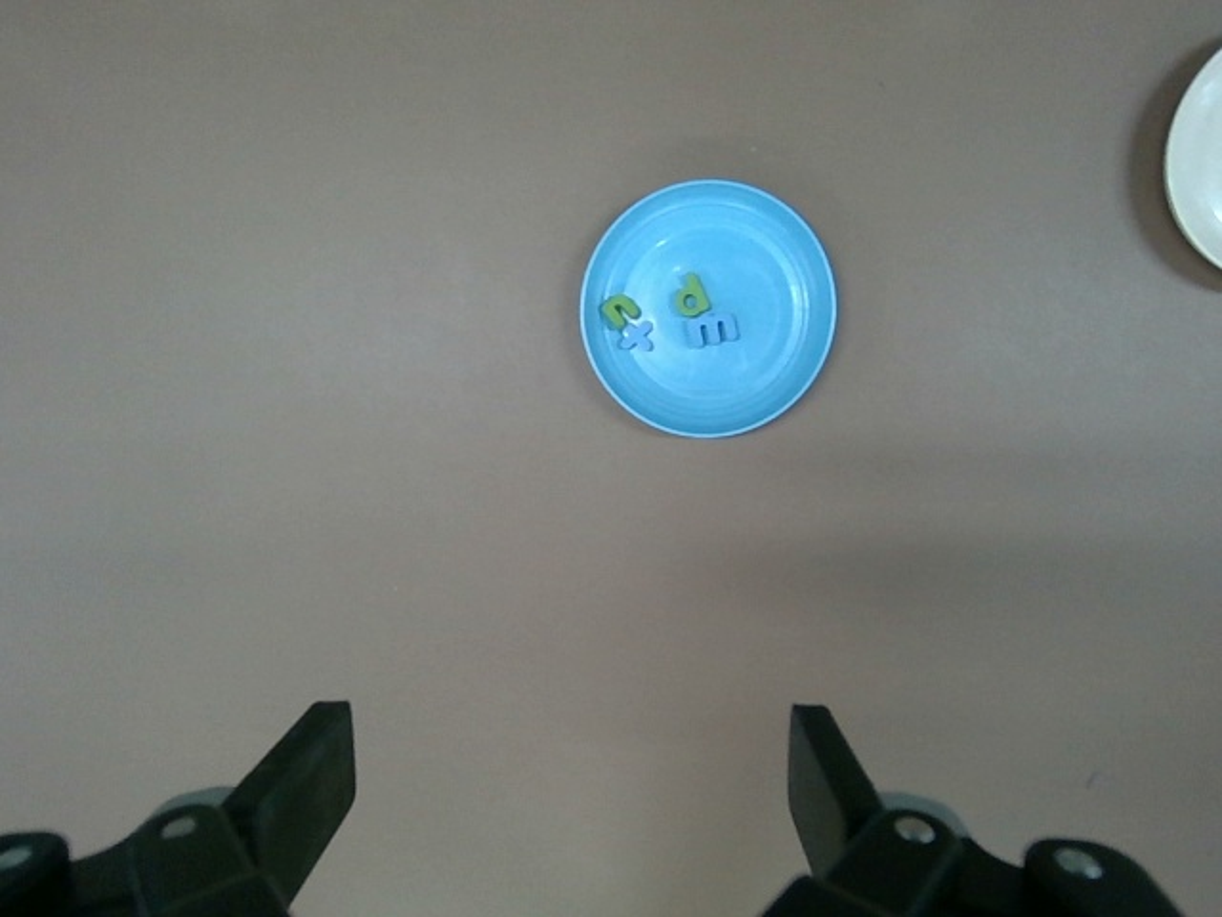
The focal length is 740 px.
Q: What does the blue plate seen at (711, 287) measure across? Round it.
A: approx. 20cm
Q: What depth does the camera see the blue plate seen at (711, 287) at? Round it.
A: approx. 59cm
